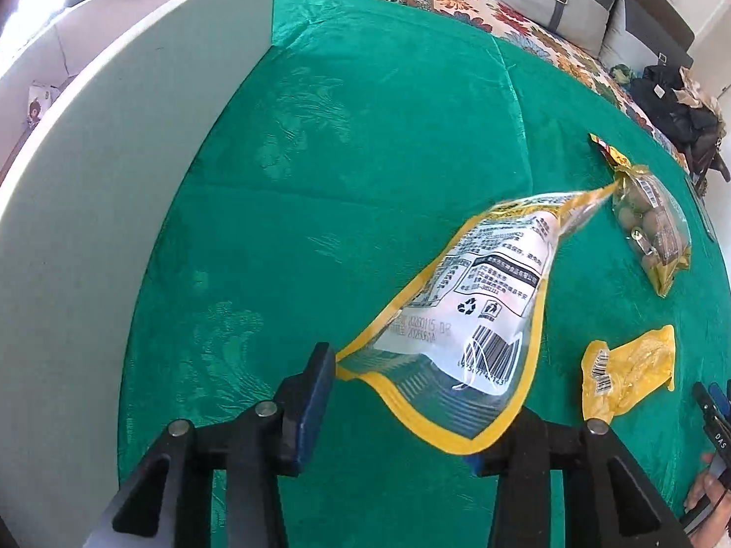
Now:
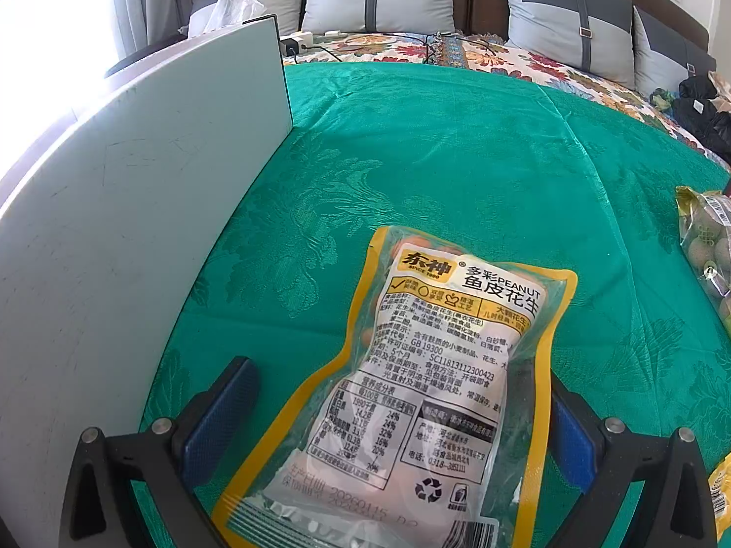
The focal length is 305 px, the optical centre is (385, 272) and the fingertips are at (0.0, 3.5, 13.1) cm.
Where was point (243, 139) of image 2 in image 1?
[238, 53]
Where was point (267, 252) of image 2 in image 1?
[252, 140]
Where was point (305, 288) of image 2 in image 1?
[284, 164]
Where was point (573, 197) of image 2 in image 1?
[495, 128]
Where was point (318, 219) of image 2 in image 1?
[293, 118]
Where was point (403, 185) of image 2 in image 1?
[359, 100]
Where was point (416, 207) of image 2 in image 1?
[368, 117]
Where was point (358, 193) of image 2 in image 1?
[324, 102]
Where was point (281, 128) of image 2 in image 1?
[263, 46]
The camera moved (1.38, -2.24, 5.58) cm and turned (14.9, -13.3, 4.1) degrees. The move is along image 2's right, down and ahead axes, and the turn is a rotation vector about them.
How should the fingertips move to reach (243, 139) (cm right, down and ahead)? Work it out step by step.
Match in image 1: (238, 53)
Lens distortion: too large to triangulate
Estimated depth ≈ 16.1 cm
Right of the camera ≈ -8.8 cm
Down from the camera ≈ -8.2 cm
From the fingertips = (right, down, depth) − fingertips = (-8.8, -8.2, 16.1) − (0.0, 3.5, 13.1) = (-8.8, -11.7, 3.0) cm
Between the fingers? no
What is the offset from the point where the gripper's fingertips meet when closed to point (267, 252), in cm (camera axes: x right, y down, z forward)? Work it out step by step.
Match in image 1: (252, 140)
Lens distortion: too large to triangulate
Estimated depth ≈ 14.8 cm
Right of the camera ≈ -6.1 cm
Down from the camera ≈ -1.0 cm
From the fingertips = (right, down, depth) − fingertips = (-6.1, -1.0, 14.8) − (0.0, 3.5, 13.1) = (-6.1, -4.5, 1.7) cm
Between the fingers? no
